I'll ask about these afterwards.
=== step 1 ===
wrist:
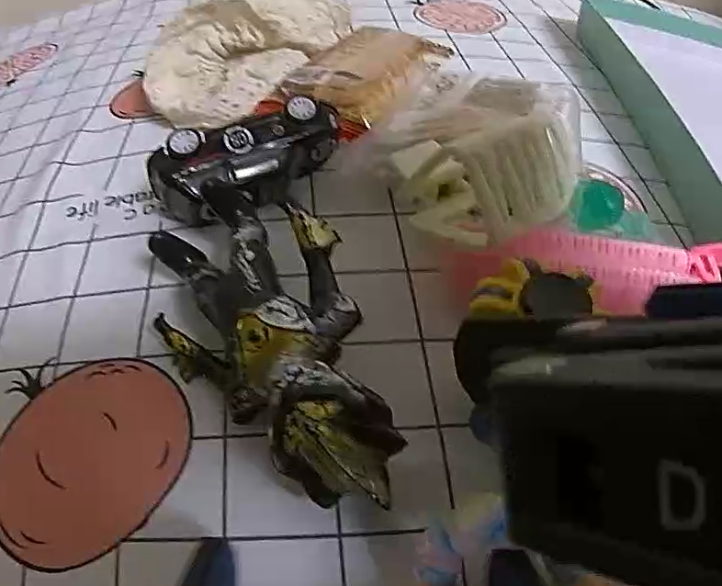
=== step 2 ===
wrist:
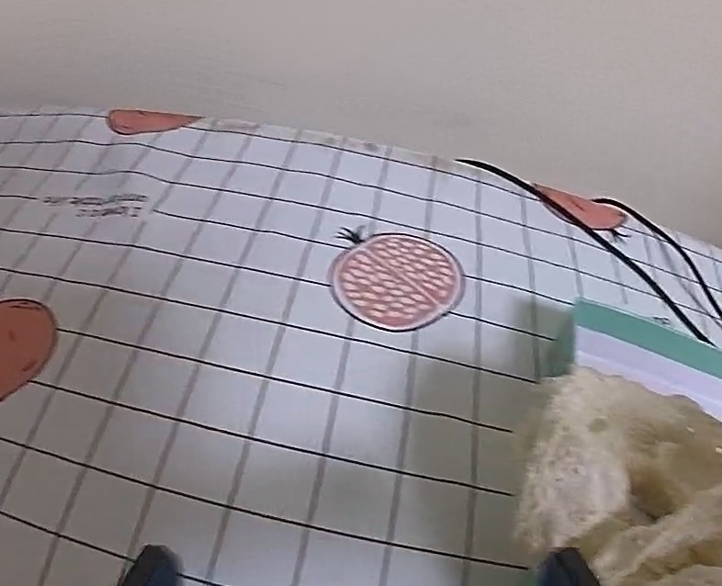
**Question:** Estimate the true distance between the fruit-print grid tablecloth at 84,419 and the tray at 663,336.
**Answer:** 25.8cm

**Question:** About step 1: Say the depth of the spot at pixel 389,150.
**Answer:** 19.9cm

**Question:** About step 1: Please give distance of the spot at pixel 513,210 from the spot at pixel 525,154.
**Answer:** 1.9cm

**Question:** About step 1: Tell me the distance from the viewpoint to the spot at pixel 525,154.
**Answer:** 17.1cm

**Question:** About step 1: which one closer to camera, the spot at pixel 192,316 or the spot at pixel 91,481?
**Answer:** the spot at pixel 91,481

